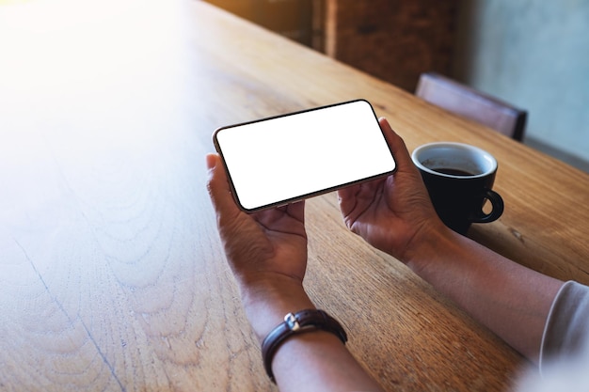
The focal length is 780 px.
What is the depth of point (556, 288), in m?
0.633
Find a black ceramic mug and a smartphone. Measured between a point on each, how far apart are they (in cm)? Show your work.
Black ceramic mug: pixel (459, 182), depth ≈ 70.2 cm
Smartphone: pixel (303, 154), depth ≈ 69.1 cm
Offset across the image ≈ 14.4 cm
Depth offset = 70.2 - 69.1 = 1.1 cm
Total distance = √(offset across the image² + depth offset²) = √(14.4² + 1.1²) = 14.4 cm
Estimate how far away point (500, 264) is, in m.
0.664
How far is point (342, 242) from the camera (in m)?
0.749
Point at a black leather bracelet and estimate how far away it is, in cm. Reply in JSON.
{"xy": [297, 328], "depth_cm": 59.9}
